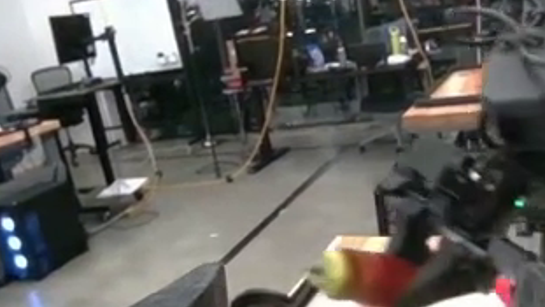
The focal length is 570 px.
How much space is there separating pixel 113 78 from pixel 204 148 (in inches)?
49.23

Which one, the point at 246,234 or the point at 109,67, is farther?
the point at 109,67

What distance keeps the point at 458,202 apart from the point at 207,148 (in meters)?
5.14

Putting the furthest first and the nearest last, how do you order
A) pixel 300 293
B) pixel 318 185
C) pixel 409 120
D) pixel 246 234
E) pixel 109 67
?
1. pixel 109 67
2. pixel 318 185
3. pixel 246 234
4. pixel 409 120
5. pixel 300 293

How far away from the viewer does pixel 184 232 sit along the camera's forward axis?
363.2 centimetres

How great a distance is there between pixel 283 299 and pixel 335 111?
4.15 m

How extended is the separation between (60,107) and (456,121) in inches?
116.19

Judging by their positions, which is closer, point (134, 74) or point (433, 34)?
point (433, 34)

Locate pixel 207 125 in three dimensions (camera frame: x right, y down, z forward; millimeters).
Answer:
(-565, -242, 5140)

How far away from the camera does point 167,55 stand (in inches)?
196.10

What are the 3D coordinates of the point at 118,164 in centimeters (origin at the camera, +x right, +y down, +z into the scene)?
(-141.8, 10.6, 539.9)

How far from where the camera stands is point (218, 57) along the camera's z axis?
492.0 centimetres

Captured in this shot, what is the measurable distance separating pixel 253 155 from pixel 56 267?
77.56 inches

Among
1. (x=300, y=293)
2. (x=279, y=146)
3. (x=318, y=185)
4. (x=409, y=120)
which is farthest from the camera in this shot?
(x=279, y=146)

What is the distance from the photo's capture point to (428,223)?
0.47 meters

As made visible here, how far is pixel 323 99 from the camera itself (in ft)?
15.94

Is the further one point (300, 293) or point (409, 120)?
point (409, 120)

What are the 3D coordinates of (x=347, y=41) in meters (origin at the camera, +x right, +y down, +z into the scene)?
(0.593, -0.867, 4.448)

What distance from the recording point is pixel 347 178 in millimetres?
4122

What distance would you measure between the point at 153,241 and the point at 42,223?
0.64 meters

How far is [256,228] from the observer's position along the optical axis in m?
3.44

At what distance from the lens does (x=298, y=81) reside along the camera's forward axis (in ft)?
15.07

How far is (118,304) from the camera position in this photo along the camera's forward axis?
9.247ft
